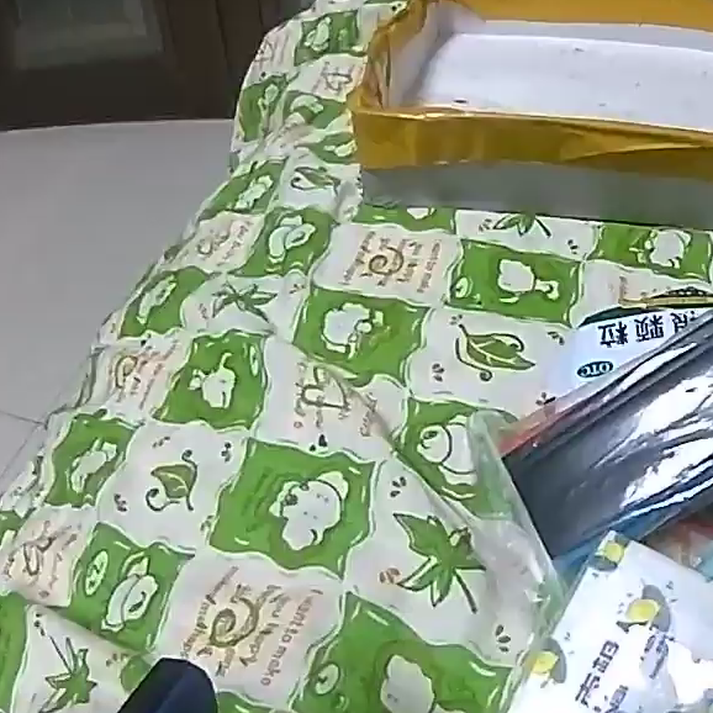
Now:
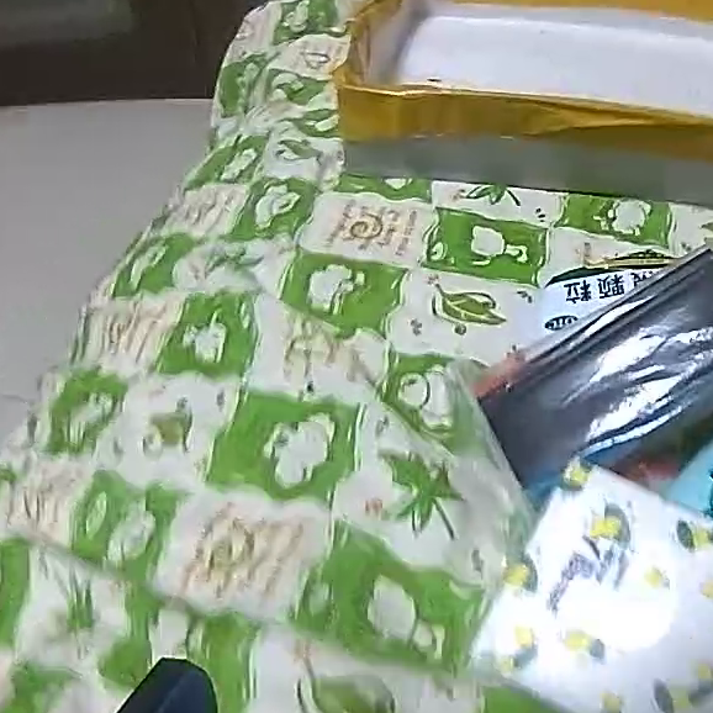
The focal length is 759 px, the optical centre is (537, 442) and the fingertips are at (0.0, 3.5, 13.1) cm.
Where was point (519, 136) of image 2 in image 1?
[550, 162]
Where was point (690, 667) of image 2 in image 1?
out of view
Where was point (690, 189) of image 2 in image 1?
out of view
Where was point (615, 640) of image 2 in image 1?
out of view
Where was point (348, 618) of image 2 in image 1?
[359, 702]
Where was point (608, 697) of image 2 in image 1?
out of view
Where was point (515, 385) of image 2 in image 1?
[543, 442]
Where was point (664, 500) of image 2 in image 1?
[708, 578]
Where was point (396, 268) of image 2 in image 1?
[417, 306]
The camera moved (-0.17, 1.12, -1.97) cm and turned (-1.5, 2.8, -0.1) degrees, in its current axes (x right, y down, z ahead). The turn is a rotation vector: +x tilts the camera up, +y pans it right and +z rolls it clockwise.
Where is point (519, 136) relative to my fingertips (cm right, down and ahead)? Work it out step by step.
Same point in image 1: (550, 162)
Lens distortion: too large to triangulate
Depth ≈ 28.5 cm
Right of the camera ≈ -0.7 cm
Down from the camera ≈ -12.2 cm
Offset = (right, down, depth) − fingertips = (-0.7, -12.2, 28.5) − (0.0, 3.5, 13.1) = (-0.7, -15.7, 15.4) cm
Would the fingertips close on that exact spot? no
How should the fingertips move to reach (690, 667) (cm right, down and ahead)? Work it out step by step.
Same point in image 1: out of view, so can't triangulate
Depth ≈ 16.0 cm
Right of the camera ≈ 3.4 cm
Down from the camera ≈ 5.0 cm
Offset = (right, down, depth) − fingertips = (3.4, 5.0, 16.0) − (0.0, 3.5, 13.1) = (3.4, 1.5, 2.9) cm
Would the fingertips close on that exact spot? no
